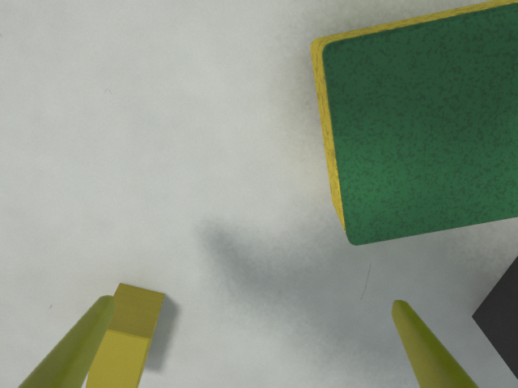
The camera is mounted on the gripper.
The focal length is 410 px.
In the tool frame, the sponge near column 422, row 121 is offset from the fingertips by 6 centimetres to the right, 4 centimetres up and 4 centimetres forward.
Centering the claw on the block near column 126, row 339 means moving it 6 centimetres to the left and 5 centimetres down.
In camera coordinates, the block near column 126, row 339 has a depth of 18 centimetres.
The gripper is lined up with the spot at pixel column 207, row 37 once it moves 2 centimetres to the left and 7 centimetres up.
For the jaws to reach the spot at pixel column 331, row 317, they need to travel 4 centimetres to the right, 7 centimetres down and 8 centimetres forward.
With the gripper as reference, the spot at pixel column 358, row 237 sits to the right.
